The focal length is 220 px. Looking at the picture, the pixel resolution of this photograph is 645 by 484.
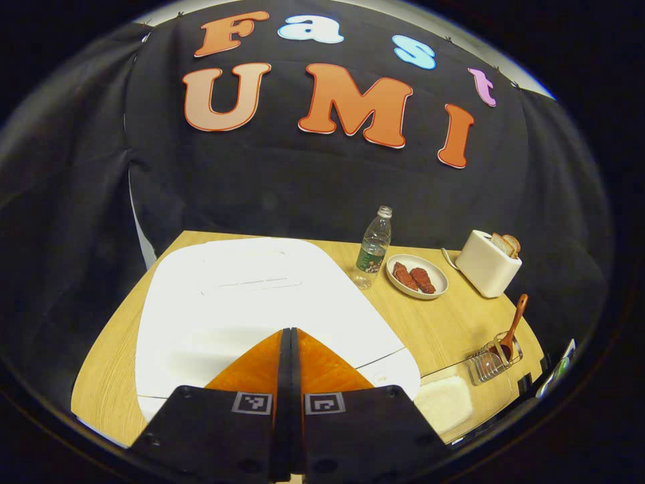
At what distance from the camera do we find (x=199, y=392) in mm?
53

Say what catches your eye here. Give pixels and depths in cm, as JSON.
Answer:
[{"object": "wooden table", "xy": [437, 323], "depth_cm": 41.5}]

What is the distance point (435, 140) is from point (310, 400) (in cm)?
83.5

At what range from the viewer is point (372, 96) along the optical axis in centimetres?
51.8

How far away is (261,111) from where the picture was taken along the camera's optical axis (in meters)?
0.531

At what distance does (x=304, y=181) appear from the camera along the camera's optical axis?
0.676m

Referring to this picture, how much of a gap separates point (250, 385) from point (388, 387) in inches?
2.37

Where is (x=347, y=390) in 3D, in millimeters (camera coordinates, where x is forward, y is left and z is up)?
(74, -15, -74)

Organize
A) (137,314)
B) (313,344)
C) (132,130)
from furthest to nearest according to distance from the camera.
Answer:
(132,130)
(137,314)
(313,344)

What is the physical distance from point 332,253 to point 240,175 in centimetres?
41.9

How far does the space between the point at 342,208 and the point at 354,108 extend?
0.390 metres

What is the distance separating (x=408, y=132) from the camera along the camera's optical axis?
0.593 m

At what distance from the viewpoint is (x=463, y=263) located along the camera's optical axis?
24.68 inches

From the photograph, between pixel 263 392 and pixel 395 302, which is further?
pixel 395 302

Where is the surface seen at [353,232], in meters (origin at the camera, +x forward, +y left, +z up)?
(0.794, -0.117, 0.041)

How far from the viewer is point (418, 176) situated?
68.4cm

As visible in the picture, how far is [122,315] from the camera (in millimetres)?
271
